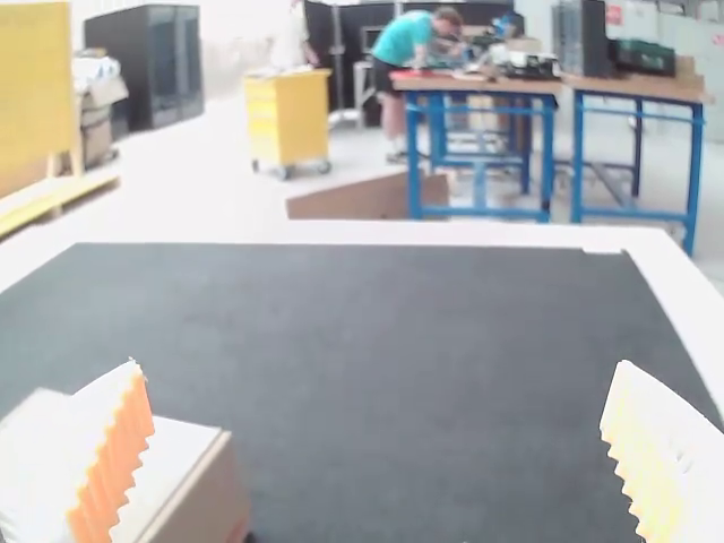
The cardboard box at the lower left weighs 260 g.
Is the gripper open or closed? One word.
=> Open
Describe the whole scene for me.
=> Two ridged gripper fingers frame a mostly empty dark tabletop with a light border, and a cardboard box sits by the left finger. Behind it is a bright workshop with blue-framed workbenches, a yellow cabinet on wheels and dark cabinets. A person in a teal shirt is leaning over one of the benches.
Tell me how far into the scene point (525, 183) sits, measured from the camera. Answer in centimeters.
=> Roughly 454 centimetres from the viewpoint.
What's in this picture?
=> A gripper's view over a dark work surface with a cardboard box at the lower left and a workshop in the background.
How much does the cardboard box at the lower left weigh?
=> 260 g
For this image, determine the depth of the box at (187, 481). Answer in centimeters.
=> Maybe 33 centimetres.
